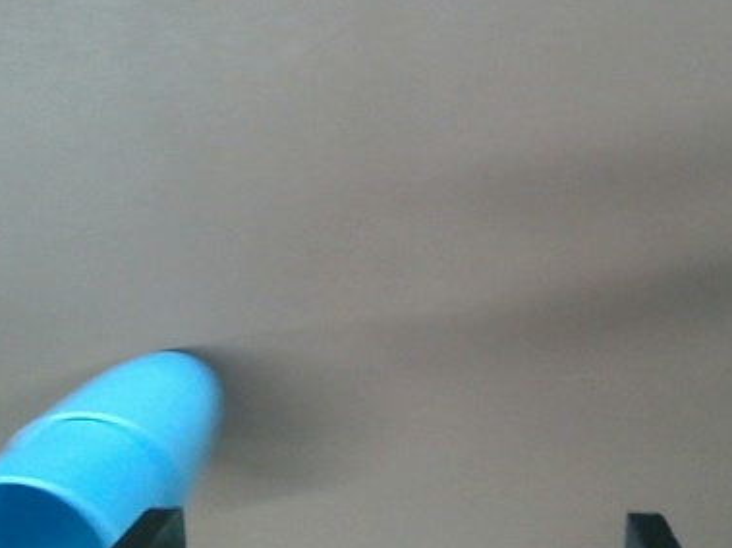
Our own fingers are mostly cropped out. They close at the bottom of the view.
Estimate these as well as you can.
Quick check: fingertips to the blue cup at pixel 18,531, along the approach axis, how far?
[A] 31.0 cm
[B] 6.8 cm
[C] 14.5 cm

[C]

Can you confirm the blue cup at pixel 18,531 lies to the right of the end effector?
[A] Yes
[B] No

[B]

